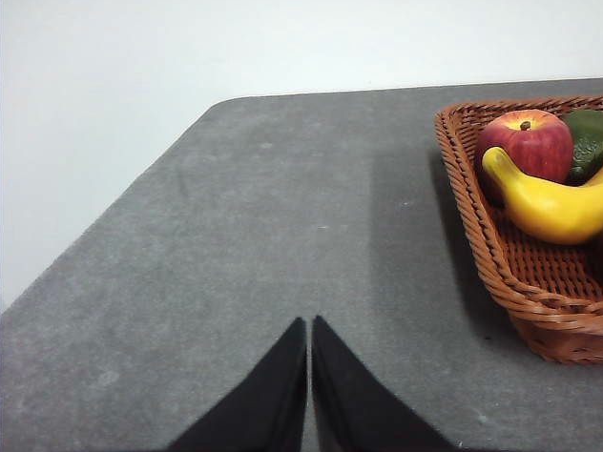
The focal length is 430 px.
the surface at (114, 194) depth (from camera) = 85.2 centimeters
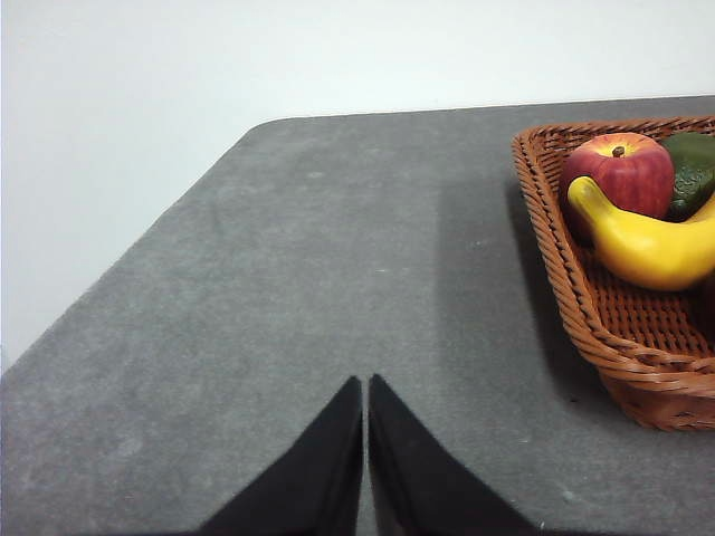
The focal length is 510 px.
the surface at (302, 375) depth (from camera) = 29.4 centimeters
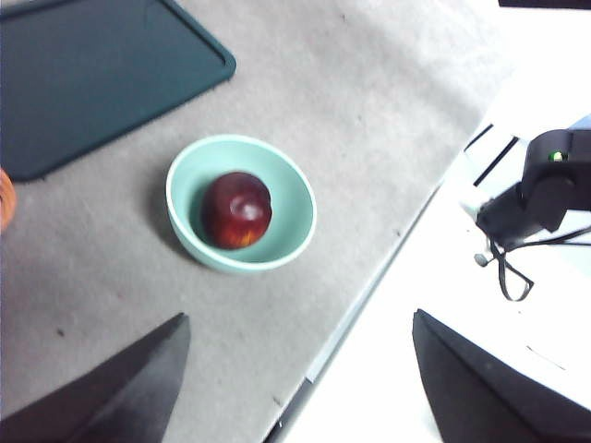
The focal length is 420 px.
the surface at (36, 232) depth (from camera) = 30.5 centimeters
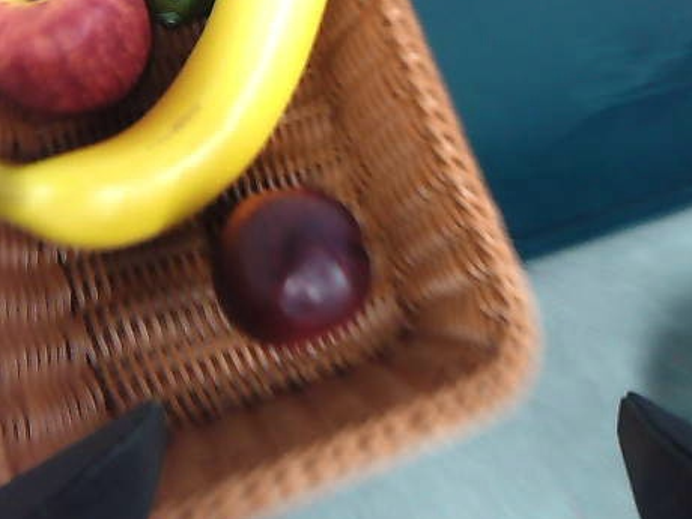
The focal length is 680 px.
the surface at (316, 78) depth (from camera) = 32.6 centimeters
